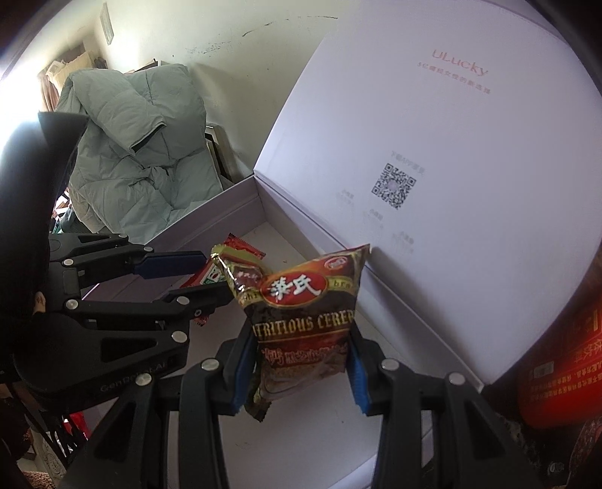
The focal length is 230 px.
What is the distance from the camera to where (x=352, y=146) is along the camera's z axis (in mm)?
120

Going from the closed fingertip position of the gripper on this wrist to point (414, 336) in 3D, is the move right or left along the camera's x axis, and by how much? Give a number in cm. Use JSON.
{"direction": "right", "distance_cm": 6.5}

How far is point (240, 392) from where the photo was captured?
7.1cm

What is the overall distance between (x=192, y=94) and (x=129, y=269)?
615mm

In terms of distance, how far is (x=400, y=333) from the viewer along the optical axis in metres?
0.130

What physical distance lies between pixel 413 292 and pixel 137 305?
137 millimetres

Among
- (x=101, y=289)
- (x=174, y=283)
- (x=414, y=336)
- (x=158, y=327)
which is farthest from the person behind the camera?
(x=174, y=283)

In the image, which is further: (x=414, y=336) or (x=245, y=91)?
(x=245, y=91)

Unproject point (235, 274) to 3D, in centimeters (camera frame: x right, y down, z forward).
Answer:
(-2.9, 0.6, 10.2)

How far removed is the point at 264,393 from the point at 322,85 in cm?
18.7

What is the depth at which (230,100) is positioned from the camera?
1.559ft

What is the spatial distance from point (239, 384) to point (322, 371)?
38 millimetres

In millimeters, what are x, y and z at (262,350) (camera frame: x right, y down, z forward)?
(-15, 38, 91)

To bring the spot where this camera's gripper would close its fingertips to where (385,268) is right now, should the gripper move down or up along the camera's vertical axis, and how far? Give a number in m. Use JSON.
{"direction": "up", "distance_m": 0.032}

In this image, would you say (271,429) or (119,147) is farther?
(119,147)

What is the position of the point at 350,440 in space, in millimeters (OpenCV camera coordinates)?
(34, 119, 117)

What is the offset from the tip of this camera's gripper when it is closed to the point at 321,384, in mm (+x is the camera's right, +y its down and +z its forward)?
(14, 48, 12)

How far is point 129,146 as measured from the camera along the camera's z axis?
398 millimetres

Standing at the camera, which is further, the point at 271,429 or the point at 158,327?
the point at 271,429

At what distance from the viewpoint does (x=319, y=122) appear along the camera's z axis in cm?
13.2

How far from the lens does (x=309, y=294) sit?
93 millimetres

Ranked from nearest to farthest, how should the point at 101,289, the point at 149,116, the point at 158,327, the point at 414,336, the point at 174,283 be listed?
1. the point at 158,327
2. the point at 414,336
3. the point at 101,289
4. the point at 174,283
5. the point at 149,116

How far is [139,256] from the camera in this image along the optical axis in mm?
132

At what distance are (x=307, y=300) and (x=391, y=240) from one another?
5.5cm

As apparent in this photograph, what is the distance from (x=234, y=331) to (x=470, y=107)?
210mm

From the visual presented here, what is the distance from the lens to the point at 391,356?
145 mm

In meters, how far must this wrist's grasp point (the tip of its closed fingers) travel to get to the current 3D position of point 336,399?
0.062
